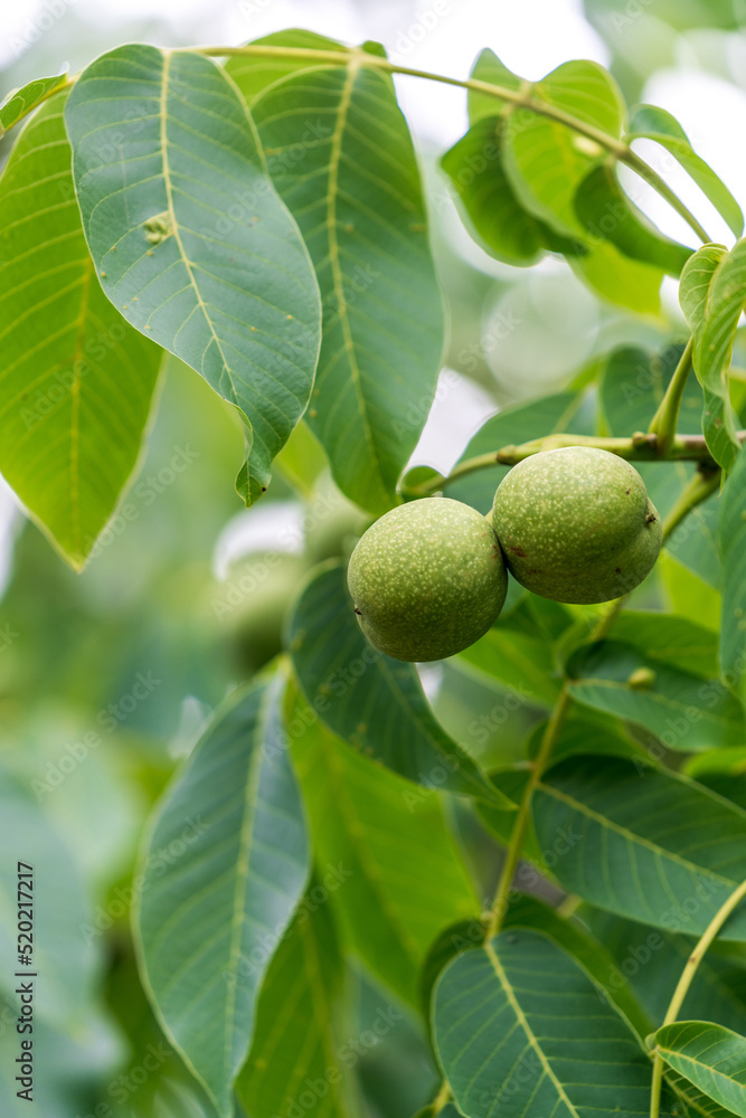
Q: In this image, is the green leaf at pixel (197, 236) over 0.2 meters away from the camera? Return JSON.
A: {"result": true}
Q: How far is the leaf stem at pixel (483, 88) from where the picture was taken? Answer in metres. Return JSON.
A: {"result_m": 0.508}
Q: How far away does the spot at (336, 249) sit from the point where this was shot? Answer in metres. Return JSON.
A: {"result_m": 0.482}
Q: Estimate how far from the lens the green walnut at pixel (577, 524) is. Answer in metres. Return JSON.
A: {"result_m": 0.390}
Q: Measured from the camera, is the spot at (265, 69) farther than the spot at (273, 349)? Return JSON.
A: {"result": true}
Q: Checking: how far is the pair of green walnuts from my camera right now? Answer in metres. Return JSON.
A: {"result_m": 0.395}
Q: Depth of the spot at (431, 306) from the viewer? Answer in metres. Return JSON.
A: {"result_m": 0.476}
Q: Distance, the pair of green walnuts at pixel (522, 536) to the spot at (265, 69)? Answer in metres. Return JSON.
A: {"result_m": 0.209}
